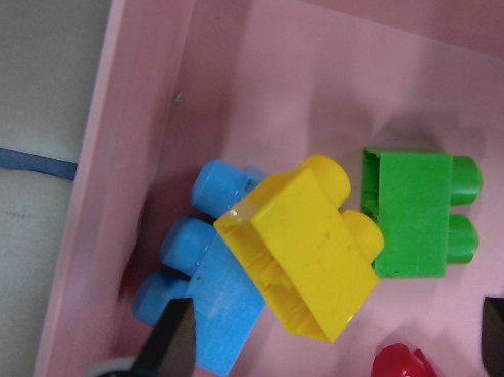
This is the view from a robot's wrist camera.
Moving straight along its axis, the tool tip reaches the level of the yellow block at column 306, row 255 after 2 cm.
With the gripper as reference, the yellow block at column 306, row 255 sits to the left.
